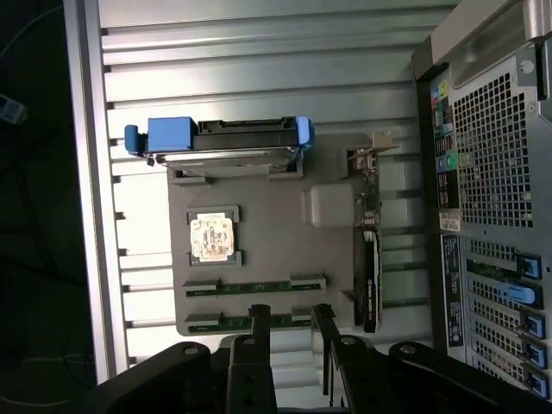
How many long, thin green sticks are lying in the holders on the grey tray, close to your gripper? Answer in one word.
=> Two
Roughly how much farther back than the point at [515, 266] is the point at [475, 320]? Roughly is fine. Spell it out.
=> Eight centimetres.
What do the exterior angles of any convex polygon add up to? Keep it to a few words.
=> 360 degrees
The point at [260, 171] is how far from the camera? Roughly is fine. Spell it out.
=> Thirty-one centimetres.
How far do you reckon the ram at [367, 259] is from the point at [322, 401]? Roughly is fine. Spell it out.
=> Nineteen centimetres.
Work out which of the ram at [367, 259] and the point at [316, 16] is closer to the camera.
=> The ram at [367, 259].
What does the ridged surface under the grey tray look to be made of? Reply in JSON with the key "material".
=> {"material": "metal"}
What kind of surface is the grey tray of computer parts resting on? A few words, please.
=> A ridged, silvery surface
